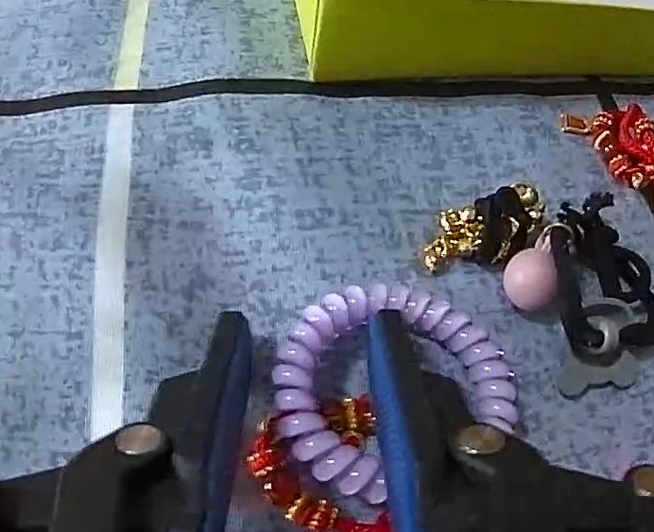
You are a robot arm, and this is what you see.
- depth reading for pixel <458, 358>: 0.127 meters
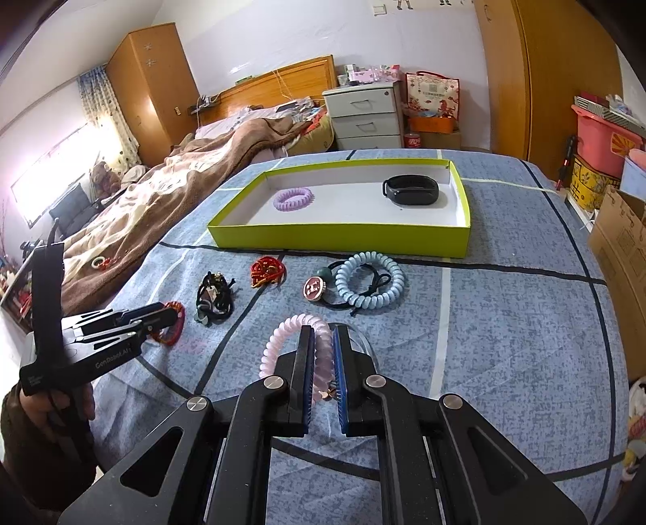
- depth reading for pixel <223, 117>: 1.823 meters
